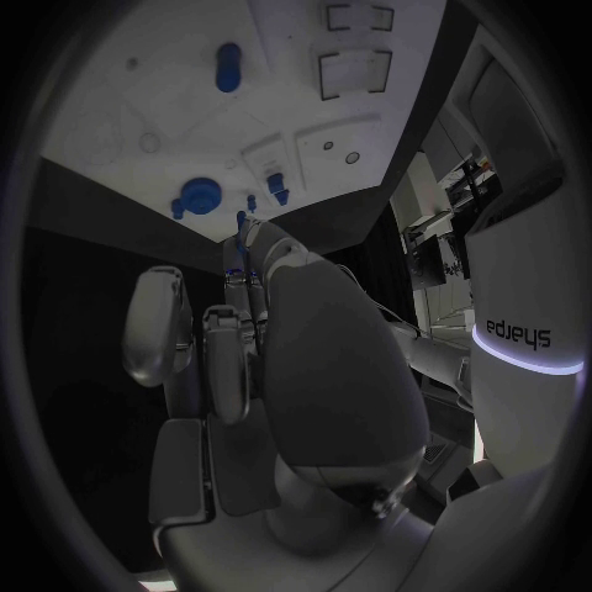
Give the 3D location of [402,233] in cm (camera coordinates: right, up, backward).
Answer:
(104.2, 46.2, -131.7)

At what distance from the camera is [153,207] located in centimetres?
18.6

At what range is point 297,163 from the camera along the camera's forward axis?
0.205m

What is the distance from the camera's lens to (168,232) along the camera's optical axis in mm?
257

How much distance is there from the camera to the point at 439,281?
3.588ft

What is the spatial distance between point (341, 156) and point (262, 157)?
0.112m

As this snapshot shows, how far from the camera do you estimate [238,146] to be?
0.157 meters

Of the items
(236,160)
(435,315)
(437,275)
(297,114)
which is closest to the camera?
(297,114)

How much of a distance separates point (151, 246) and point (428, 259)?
1.786 m

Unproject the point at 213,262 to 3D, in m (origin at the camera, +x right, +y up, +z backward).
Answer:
(-0.228, 0.078, -0.454)

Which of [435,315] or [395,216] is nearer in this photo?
[395,216]

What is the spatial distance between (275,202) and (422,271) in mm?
1587

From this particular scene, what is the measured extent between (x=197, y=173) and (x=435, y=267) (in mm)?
1673

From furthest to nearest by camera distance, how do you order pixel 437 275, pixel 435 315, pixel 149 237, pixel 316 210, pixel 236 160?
pixel 435 315, pixel 437 275, pixel 316 210, pixel 149 237, pixel 236 160

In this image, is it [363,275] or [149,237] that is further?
[363,275]

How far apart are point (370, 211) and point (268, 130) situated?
14.41 inches

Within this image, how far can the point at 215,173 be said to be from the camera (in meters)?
0.183

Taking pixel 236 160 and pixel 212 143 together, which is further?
pixel 236 160

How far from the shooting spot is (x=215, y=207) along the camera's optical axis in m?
0.224

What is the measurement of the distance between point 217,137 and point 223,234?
21.4 centimetres

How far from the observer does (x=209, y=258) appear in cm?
42.1

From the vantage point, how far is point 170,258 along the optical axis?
34.5 centimetres

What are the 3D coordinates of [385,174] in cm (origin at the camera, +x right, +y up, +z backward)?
(18.6, 19.2, -26.5)
